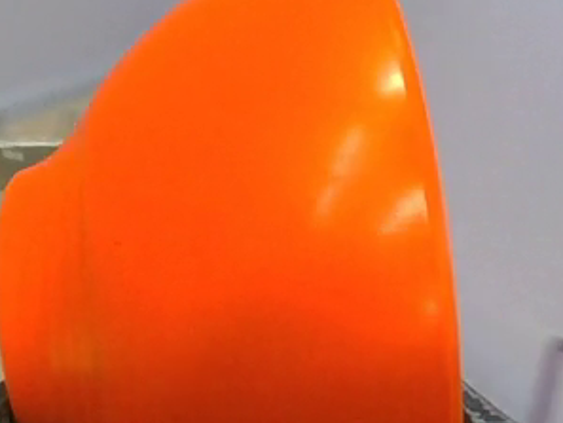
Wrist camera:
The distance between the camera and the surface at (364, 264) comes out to 8.9 centimeters.
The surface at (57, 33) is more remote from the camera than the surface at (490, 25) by 12.3 centimeters.
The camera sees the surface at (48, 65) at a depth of 85.0 centimeters.
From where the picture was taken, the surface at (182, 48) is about 11.0 centimeters away.
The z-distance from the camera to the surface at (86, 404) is 10.6 centimeters.
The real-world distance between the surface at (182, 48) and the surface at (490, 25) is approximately 64.1 centimeters.
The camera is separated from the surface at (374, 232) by 8.9 centimeters.
